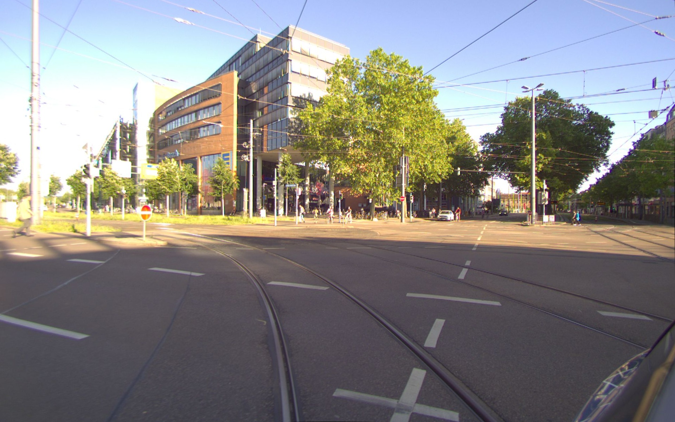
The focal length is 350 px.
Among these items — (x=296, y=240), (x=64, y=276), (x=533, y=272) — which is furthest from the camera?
(x=296, y=240)

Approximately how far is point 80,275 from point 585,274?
10.8 m

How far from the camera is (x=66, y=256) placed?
9.06 metres

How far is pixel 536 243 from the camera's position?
1522cm

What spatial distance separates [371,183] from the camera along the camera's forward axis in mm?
42538

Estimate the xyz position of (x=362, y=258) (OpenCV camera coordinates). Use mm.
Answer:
(838, 1413, 9991)

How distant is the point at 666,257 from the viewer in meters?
11.2

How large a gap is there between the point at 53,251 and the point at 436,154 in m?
46.8

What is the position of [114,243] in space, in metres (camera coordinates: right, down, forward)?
(-7.41, 1.19, 11.83)

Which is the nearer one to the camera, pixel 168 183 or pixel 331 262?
pixel 331 262

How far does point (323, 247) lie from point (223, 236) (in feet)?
21.0

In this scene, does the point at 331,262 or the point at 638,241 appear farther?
the point at 638,241

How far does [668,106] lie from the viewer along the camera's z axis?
1388 cm

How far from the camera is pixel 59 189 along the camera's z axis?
57312 millimetres

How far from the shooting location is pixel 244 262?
9320mm

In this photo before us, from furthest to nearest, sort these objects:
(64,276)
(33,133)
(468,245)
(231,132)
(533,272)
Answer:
(231,132) > (33,133) > (468,245) > (533,272) > (64,276)

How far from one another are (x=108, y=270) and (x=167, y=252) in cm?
297

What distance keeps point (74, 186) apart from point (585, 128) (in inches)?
3074

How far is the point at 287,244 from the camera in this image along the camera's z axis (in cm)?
1319

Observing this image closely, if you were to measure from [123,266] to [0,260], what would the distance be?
3198mm

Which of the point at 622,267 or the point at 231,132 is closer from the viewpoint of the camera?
the point at 622,267

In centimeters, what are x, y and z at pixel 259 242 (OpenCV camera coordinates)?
(-299, 138, 1421)

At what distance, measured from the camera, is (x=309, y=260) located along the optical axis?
9562mm
